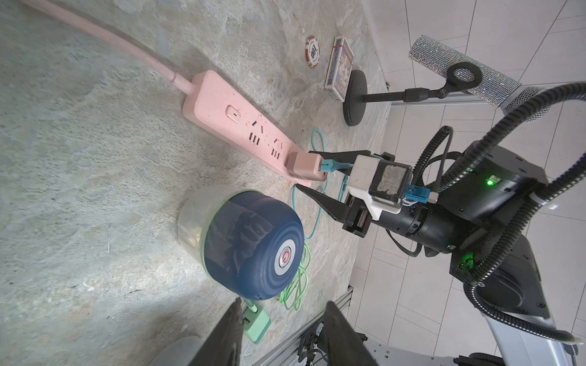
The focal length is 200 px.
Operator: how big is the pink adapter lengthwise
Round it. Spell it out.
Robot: Five centimetres.
